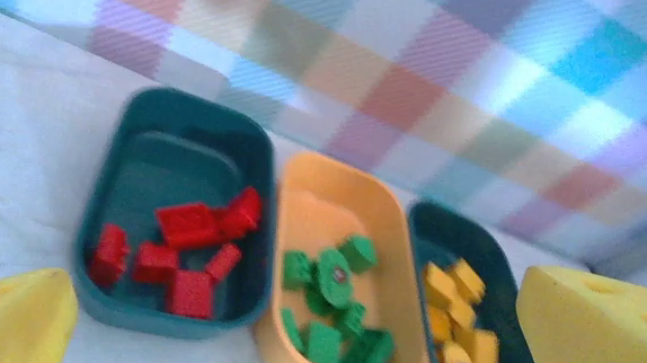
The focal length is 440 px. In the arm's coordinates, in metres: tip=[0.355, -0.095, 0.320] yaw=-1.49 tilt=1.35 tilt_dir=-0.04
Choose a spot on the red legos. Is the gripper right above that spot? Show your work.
Red legos: at (188, 227)
Where the gripper would land: below the image
Gap right in the image ≈ 0.038 m
Gap up in the image ≈ 0.203 m
Image right, in the arm's axes = (cos(yaw), sin(yaw)) = (cos(-1.49), sin(-1.49)) = (0.081, -0.997)
Image up, in the arm's axes = (-sin(yaw), cos(yaw)) = (0.997, 0.081)
Move = gap right × image right + gap up × image up = 0.038 × (0.081, -0.997) + 0.203 × (0.997, 0.081) = (0.205, -0.021) m
New position = tip + move = (0.355, -0.095) + (0.205, -0.021) = (0.560, -0.116) m
Length of the move = √(0.205² + (-0.021)²) = 0.206 m
Lined up (within 0.02 m)? 0.206 ≥ 0.02, so no
